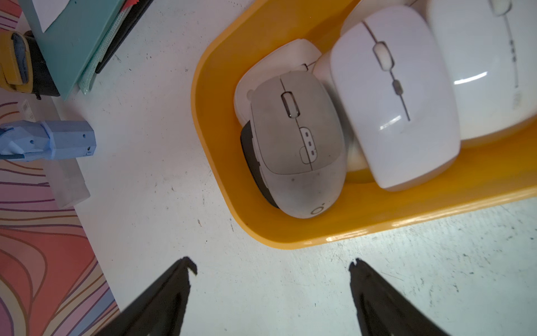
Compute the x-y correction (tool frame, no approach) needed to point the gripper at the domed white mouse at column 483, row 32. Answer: 11.3 cm right and 10.2 cm up, then it's aligned.
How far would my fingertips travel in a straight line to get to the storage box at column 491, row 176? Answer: roughly 14.3 cm
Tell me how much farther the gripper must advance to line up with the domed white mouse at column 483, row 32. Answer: That'd be 5.5 cm.
